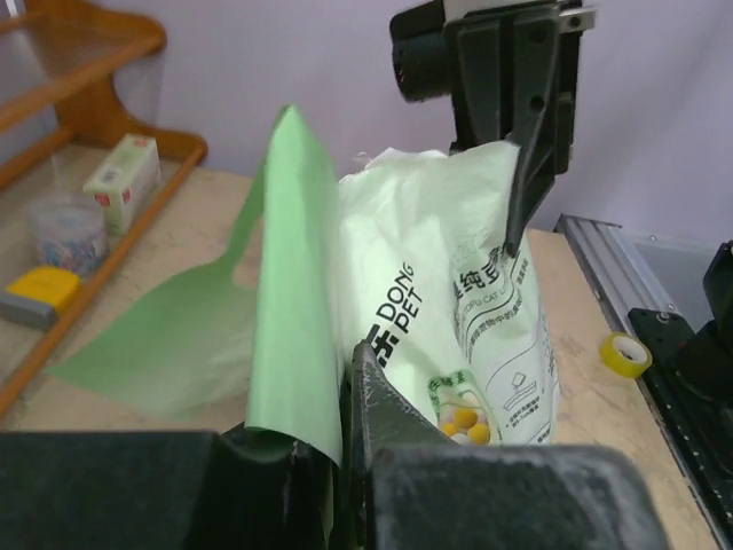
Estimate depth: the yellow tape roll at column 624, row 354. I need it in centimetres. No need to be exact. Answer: 47 centimetres
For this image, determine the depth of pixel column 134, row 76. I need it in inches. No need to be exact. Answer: 22 inches
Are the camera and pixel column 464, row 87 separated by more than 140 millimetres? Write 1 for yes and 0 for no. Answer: 1
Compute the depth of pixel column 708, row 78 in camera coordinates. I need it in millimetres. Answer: 542 millimetres
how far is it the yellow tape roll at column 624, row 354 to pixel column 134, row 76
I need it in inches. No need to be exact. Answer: 26 inches
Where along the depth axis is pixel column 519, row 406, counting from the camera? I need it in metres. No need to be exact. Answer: 0.24 metres
